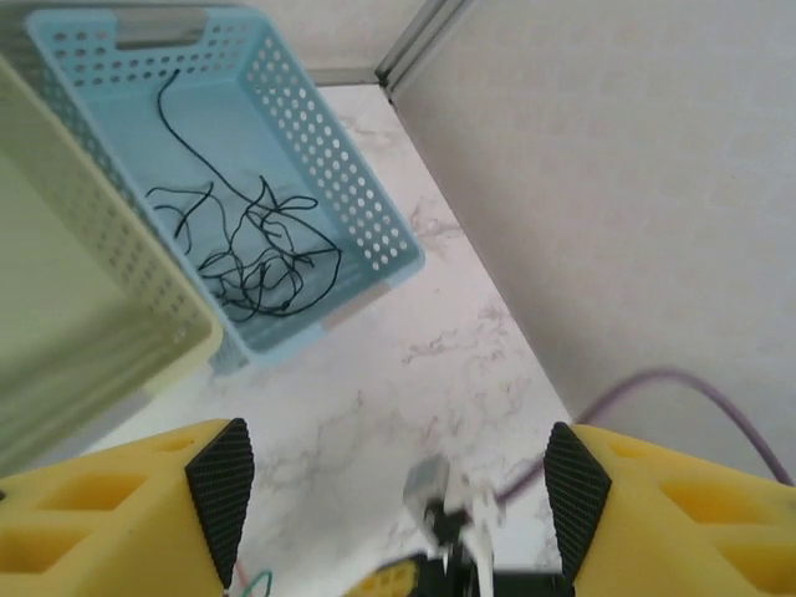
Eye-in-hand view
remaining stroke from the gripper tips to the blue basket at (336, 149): 0.41 m
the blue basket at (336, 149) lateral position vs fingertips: left 0.07 m
